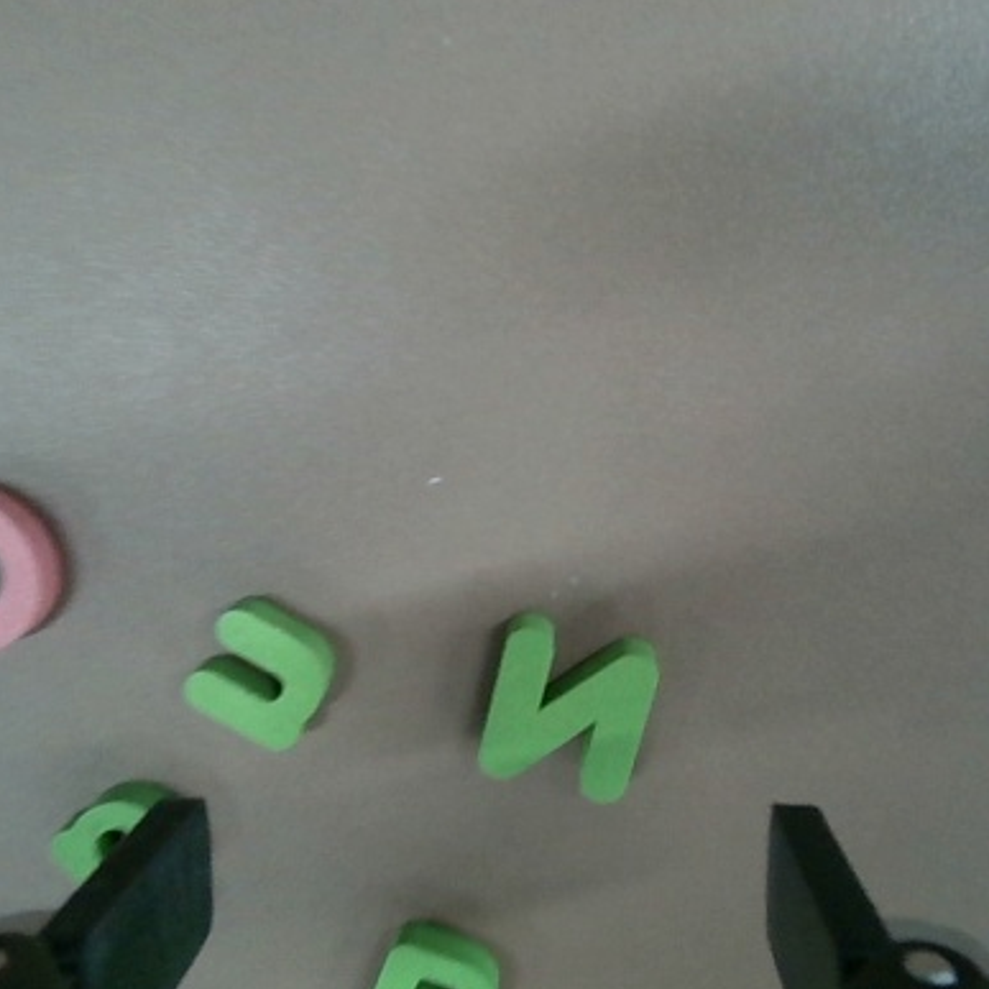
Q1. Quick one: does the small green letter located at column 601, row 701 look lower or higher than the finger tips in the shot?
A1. Higher

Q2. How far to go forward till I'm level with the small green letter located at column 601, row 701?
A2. 2.8 cm

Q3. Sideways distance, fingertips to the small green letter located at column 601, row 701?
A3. Right: 2.0 cm

